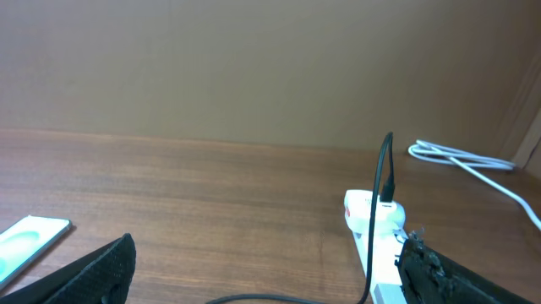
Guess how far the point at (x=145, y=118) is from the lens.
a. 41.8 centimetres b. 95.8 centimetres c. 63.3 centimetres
c.
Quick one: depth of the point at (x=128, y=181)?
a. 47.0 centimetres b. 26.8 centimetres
a.
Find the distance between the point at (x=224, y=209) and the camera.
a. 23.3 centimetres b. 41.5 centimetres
b.
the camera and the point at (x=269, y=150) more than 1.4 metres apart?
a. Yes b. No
b.
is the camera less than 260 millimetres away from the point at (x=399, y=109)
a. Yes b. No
b.
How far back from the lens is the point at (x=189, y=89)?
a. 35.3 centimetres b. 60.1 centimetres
b.
